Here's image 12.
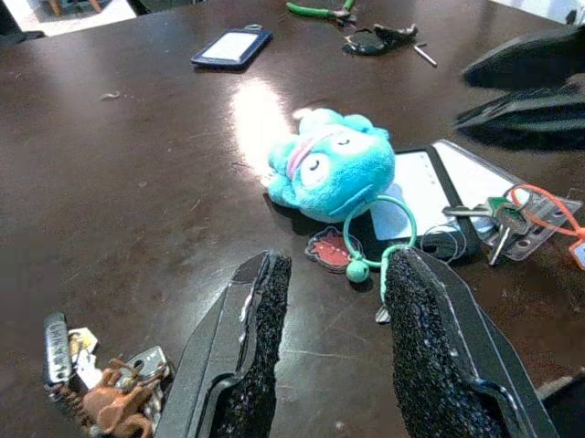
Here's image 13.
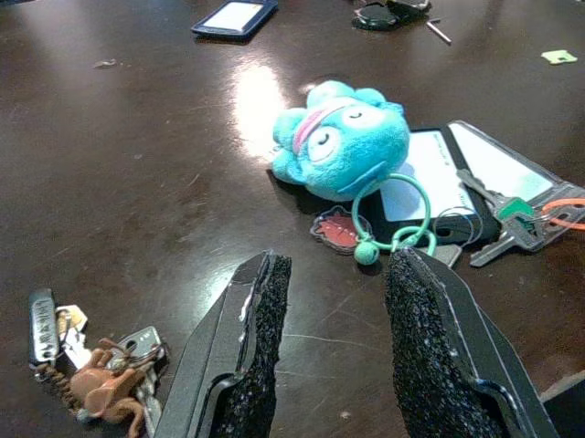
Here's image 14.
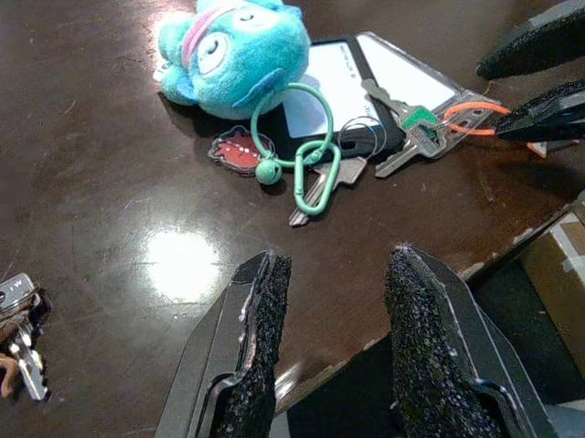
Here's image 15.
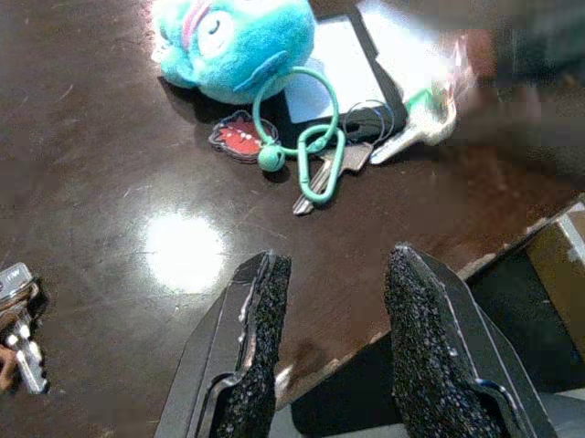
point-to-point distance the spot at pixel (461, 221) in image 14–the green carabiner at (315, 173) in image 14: 7.3 centimeters.
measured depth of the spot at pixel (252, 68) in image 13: 35.4 centimeters.
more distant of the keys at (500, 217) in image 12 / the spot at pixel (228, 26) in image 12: The spot at pixel (228, 26) in image 12.
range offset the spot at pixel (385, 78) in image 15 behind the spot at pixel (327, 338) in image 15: 6.6 centimeters.
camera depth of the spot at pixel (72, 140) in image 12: 34.8 centimeters.
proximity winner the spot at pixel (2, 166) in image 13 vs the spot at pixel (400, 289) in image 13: The spot at pixel (400, 289) in image 13.
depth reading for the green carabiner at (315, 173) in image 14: 18.6 centimeters.
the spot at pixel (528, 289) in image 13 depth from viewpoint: 18.2 centimeters.
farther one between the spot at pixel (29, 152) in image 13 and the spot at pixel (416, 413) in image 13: The spot at pixel (29, 152) in image 13.
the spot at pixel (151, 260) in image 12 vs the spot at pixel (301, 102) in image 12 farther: The spot at pixel (301, 102) in image 12.
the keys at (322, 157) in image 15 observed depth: 17.9 centimeters.
